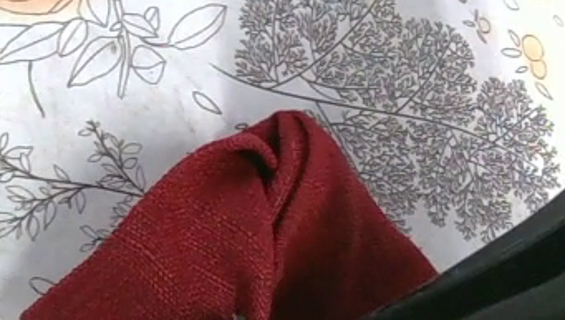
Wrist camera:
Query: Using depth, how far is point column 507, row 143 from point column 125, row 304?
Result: 6.1 inches.
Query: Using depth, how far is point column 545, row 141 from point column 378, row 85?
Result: 3.0 inches.
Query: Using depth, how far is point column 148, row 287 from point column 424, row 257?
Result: 3.5 inches.
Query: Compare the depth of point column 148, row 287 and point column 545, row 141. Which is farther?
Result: Point column 545, row 141.
